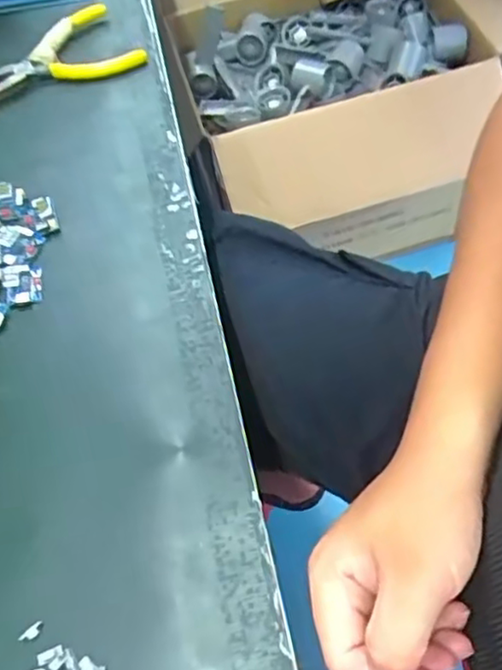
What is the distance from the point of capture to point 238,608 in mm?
314

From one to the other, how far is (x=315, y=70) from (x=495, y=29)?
0.448 meters

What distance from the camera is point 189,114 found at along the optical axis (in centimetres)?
111.1

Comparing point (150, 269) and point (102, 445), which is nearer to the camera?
point (102, 445)

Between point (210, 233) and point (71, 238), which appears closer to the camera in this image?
point (71, 238)

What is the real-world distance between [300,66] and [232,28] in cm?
24.6

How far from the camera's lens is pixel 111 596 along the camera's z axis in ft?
1.057

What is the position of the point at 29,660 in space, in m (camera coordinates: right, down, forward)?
(-0.104, 0.152, 0.308)

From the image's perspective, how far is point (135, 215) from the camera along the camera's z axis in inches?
18.45

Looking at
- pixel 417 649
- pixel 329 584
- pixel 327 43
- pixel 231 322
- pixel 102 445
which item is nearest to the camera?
pixel 417 649

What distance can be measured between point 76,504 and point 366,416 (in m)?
0.222

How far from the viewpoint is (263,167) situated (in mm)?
1039

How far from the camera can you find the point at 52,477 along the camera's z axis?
361mm

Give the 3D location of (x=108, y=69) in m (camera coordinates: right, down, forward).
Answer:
(-0.120, -0.223, 0.559)

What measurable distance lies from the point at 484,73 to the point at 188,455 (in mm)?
925

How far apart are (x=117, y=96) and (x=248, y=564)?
40.0 cm

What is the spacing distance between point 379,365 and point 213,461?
177mm

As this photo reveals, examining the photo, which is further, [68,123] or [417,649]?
[68,123]

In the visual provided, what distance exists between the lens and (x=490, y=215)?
0.381 m

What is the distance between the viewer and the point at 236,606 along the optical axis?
12.38 inches

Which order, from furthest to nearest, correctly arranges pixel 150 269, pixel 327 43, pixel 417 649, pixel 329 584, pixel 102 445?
pixel 327 43 → pixel 150 269 → pixel 102 445 → pixel 329 584 → pixel 417 649

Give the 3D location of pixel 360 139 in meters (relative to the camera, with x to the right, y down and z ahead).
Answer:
(0.177, -0.314, 1.051)

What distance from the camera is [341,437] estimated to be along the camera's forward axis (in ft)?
1.574
